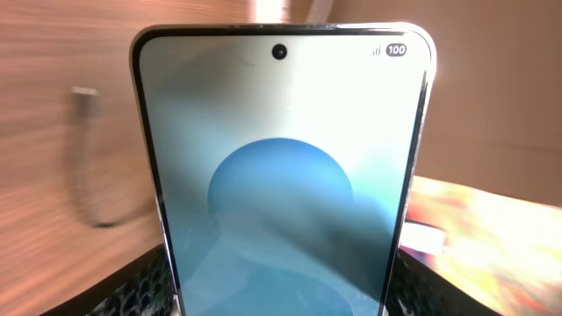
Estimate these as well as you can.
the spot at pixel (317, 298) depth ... 9.4 centimetres.
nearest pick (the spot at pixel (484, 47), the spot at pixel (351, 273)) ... The spot at pixel (351, 273).
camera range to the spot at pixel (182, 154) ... 7.7 centimetres.
